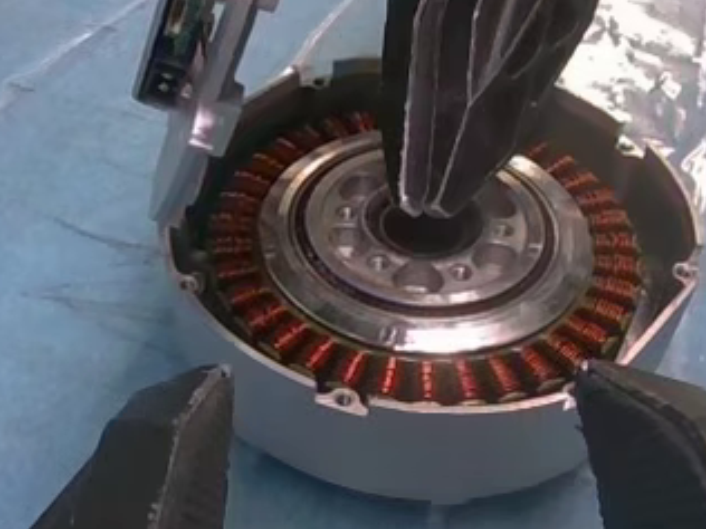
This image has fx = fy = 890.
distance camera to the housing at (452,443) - 13.3 centimetres
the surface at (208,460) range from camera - 9.0 centimetres
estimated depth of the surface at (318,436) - 13.8 centimetres
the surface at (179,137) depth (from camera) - 13.2 centimetres
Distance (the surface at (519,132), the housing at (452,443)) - 4.9 centimetres
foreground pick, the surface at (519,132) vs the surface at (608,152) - the surface at (519,132)
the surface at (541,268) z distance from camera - 15.6 centimetres
